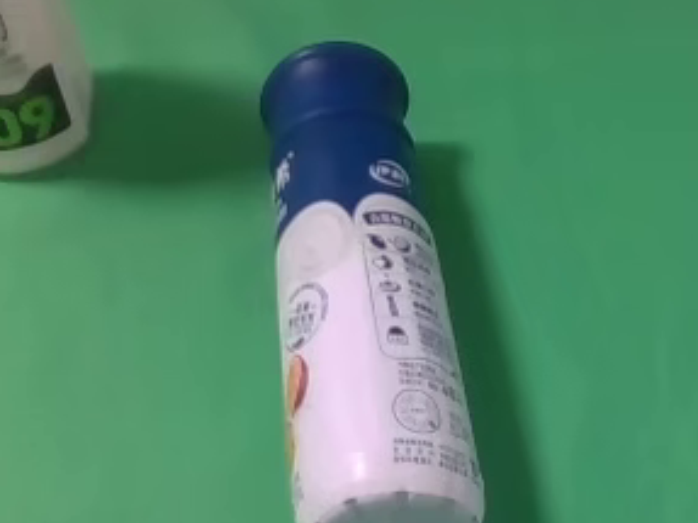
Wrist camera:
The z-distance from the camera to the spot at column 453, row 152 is 0.510 m.
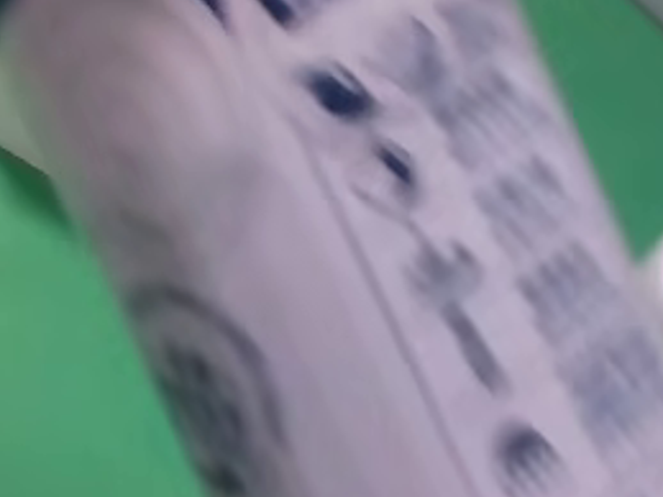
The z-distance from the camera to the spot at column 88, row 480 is 0.414 m.
